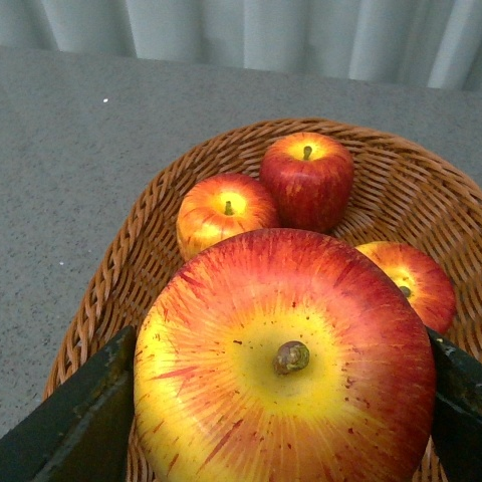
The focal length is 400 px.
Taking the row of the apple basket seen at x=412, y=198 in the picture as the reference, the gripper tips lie below it.
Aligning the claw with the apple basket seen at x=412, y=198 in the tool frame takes 12.6 cm to the right and 4.8 cm down.
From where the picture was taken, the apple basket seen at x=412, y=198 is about 29.9 cm away.
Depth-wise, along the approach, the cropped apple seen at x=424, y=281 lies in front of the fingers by 9.7 cm.
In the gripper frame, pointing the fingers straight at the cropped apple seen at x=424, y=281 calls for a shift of 9.3 cm to the right and 5.3 cm down.
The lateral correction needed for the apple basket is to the right.
